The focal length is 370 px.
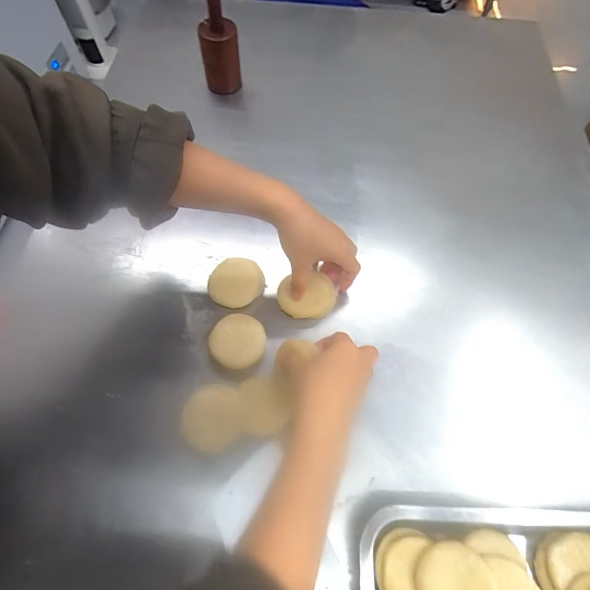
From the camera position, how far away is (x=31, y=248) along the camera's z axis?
0.49 meters

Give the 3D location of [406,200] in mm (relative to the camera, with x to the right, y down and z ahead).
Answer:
(160, -136, 537)

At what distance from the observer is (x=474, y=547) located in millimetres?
335

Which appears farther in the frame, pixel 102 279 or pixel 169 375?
pixel 102 279

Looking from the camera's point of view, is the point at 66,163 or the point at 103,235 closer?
the point at 66,163

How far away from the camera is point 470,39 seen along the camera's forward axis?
29.59 inches

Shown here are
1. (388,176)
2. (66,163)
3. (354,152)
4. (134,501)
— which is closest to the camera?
(66,163)

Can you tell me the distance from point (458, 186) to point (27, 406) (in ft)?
2.00

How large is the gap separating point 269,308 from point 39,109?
289mm

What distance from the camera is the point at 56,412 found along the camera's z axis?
1.334ft

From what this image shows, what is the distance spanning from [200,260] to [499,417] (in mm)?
407

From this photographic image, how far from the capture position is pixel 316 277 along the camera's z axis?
1.488ft

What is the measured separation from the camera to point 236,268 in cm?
45.8

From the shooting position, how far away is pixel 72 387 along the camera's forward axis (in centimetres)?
42.3

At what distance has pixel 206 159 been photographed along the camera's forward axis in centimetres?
33.0

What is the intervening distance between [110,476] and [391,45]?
82.3 centimetres

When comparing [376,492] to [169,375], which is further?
[169,375]

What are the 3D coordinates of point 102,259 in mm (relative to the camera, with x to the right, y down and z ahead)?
(-251, -47, 487)

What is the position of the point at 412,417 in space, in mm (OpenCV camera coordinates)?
(130, 135, 412)

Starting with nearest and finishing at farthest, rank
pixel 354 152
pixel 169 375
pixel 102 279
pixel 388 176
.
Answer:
pixel 169 375 → pixel 102 279 → pixel 388 176 → pixel 354 152

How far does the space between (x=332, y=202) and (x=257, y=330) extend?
23.1 cm

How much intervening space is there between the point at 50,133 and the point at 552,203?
60.4cm

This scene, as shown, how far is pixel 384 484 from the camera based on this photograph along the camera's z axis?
0.38 meters
